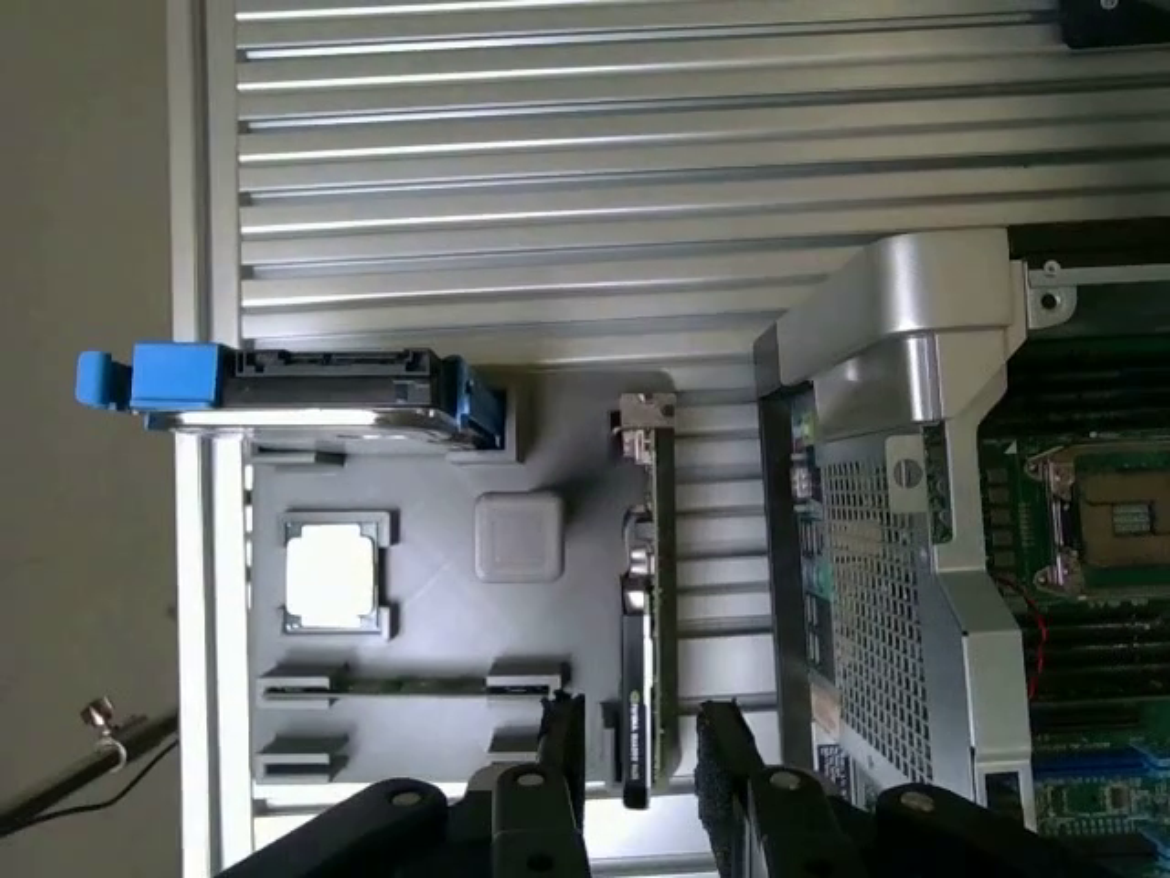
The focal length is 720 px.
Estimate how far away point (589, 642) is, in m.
0.367
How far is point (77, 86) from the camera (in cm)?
125.2
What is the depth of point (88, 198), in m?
1.240
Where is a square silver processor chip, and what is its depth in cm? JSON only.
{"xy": [331, 558], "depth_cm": 35.5}
